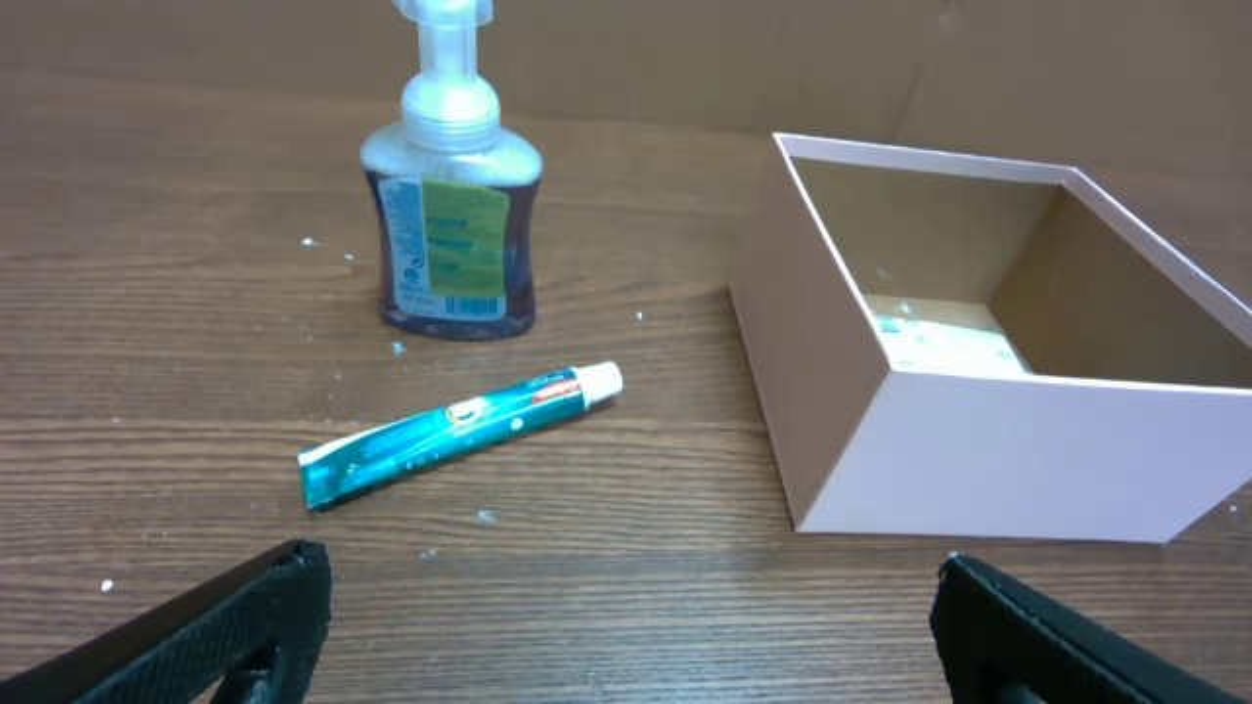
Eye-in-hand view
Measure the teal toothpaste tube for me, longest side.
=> Roughly 14.5cm.
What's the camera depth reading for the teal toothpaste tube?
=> Maybe 26.8cm.
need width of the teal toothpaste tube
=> Roughly 2.3cm.
